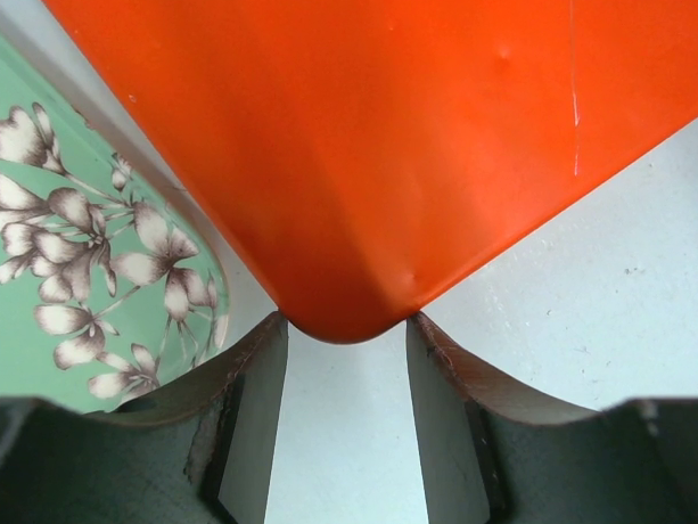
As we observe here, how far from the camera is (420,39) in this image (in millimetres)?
122

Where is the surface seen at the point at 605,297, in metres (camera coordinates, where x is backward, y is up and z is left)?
(-0.200, -0.016, -0.116)

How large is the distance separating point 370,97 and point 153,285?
0.13 m

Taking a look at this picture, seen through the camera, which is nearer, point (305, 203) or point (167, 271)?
point (305, 203)

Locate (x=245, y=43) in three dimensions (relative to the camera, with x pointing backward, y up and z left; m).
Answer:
(-0.120, 0.059, 0.028)

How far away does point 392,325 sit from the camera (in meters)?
0.14

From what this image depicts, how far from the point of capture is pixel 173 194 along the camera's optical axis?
0.19m

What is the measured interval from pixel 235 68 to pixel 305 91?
0.066ft

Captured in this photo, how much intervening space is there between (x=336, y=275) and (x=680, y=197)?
16.6 centimetres

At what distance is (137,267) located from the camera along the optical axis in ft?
0.63

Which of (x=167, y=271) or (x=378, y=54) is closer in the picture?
(x=378, y=54)

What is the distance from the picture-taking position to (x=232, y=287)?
0.19 metres

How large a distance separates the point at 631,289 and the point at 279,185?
0.17 m

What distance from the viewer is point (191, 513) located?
67 mm

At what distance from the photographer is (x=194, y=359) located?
7.78 inches

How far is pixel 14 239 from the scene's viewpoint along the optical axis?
190 millimetres

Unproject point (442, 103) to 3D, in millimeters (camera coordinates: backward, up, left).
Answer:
(-125, 44, -26)

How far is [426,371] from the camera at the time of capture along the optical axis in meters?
0.11

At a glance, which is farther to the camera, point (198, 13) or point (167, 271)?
point (167, 271)

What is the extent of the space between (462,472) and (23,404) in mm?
65

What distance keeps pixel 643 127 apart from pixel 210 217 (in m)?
0.13
